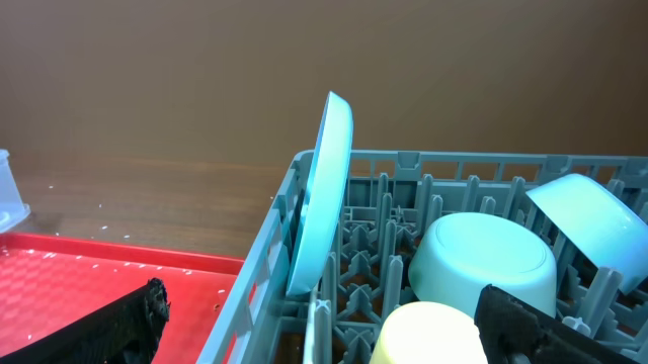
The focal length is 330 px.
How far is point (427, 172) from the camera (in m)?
0.456
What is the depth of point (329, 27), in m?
0.541
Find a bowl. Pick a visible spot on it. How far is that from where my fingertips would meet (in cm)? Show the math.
Where the fingertips would meet: pixel (320, 301), depth ≈ 9.5 cm
Bowl: pixel (592, 217), depth ≈ 27.3 cm
Forward = object depth - fingertip depth = 27.3 - 9.5 = 17.8 cm
Right of the fingertips ≈ 22.9 cm
Down from the fingertips ≈ -0.4 cm
Total distance = sqrt(forward^2 + right^2 + down^2) = sqrt(17.8^2 + 22.9^2 + (-0.4)^2) = 29.0 cm
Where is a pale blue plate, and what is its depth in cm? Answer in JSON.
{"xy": [331, 156], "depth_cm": 19.8}
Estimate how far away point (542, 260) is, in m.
0.251
